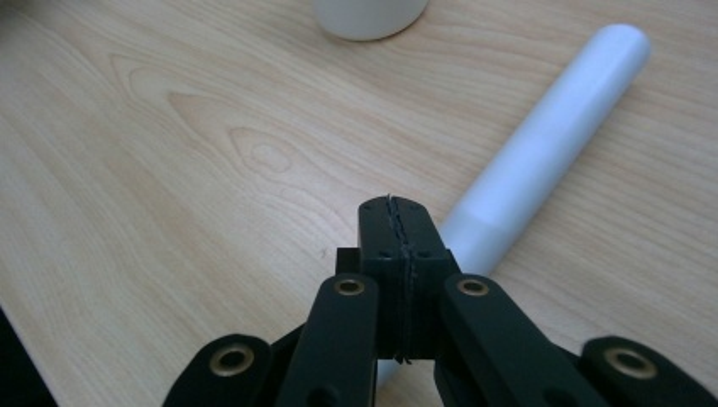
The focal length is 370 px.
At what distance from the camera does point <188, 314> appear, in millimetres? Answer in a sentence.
The z-distance from the camera to point <188, 314> is 152 millimetres.
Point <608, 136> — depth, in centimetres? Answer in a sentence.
Point <608, 136> lies at roughly 15.7 centimetres from the camera.
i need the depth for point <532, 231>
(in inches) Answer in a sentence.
The range from the camera to point <532, 231> is 5.7 inches.
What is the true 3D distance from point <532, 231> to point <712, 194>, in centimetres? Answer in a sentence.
A string stretched from point <532, 231> to point <712, 194> would measure 6.8 centimetres.
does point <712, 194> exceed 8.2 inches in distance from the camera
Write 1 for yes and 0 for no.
0
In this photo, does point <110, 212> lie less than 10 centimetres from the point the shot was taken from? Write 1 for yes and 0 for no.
0
